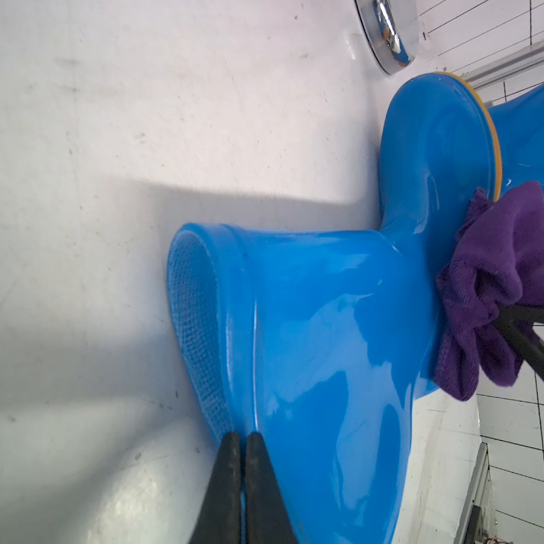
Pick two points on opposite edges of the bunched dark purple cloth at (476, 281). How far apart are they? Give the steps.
Actual size ≈ 6.8 cm
Edges: (444, 268), (531, 305)
Apparent size = √((531 − 444)² + (305 − 268)²) = 95 px
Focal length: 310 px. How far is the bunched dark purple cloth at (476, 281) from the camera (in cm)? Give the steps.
Depth = focal length × actual size / apparent size = 310 × 6.8 / 95 = 22.2 cm
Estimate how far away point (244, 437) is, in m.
0.091
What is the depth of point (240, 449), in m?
0.085
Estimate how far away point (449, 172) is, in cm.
23.0
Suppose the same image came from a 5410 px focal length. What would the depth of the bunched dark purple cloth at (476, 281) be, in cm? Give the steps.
Depth = focal length × actual size / apparent size = 5410 × 6.8 / 95 = 387.2 cm
